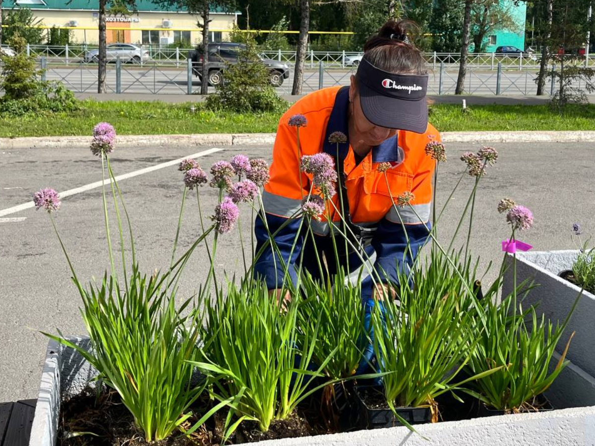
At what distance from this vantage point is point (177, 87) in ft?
81.8

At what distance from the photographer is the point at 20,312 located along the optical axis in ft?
15.9

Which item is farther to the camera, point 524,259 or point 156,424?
point 524,259

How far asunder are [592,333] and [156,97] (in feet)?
61.5

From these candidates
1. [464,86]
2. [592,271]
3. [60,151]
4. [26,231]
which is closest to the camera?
[592,271]

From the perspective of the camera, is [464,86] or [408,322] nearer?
[408,322]

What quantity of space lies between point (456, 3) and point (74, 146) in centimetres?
3746

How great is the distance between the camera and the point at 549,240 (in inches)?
265

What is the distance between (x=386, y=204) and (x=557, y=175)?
7.35 metres

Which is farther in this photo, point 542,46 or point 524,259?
point 542,46

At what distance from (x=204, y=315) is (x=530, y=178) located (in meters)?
7.80

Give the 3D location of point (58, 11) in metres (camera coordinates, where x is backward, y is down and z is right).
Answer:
(-55.84, -14.73, -16.62)

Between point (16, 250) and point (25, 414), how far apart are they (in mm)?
3652

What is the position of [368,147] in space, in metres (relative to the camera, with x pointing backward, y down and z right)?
(-2.94, -0.28, 0.26)

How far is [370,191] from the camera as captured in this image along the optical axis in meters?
2.98

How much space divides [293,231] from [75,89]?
2118cm

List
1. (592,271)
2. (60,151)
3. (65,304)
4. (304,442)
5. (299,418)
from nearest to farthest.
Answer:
1. (304,442)
2. (299,418)
3. (592,271)
4. (65,304)
5. (60,151)

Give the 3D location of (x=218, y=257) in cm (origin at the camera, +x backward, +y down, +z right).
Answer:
(-617, 27, -61)

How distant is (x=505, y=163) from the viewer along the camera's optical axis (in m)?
10.6

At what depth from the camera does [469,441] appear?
7.06 feet

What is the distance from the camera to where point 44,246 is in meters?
6.28

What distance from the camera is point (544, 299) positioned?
2.86m

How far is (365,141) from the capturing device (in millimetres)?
2900
